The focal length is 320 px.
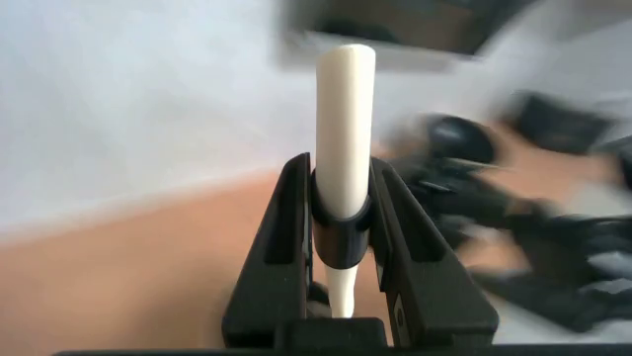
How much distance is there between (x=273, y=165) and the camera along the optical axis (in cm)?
91.2

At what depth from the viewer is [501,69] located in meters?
1.319

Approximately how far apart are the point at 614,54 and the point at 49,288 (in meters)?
2.090

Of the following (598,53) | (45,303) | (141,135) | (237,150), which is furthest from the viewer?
(598,53)

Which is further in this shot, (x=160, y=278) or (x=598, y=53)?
(x=598, y=53)

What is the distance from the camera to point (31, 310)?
17.48 inches

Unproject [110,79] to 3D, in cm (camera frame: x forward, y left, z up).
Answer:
(51.2, 32.7, 16.4)

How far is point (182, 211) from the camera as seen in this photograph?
2.256 ft

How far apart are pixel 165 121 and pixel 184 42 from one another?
5.97 inches

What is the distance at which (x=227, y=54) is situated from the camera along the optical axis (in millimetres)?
621

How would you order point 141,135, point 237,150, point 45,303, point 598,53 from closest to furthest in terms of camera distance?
point 45,303 < point 141,135 < point 237,150 < point 598,53

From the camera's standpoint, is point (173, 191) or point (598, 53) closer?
point (173, 191)

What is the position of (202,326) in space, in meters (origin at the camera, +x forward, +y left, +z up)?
(0.490, 0.170, -0.224)

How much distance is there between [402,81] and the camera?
97.2cm

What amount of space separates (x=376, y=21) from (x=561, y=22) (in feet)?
4.091

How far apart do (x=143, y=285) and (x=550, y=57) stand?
1.950 m

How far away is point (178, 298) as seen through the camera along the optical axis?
0.519 metres

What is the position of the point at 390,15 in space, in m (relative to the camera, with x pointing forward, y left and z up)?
(0.659, -0.160, 0.343)

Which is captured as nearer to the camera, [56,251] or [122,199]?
[56,251]

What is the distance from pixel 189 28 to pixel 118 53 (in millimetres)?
123

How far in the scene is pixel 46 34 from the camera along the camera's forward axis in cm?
43.2

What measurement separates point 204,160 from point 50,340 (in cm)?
41.8

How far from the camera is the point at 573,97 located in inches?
60.30
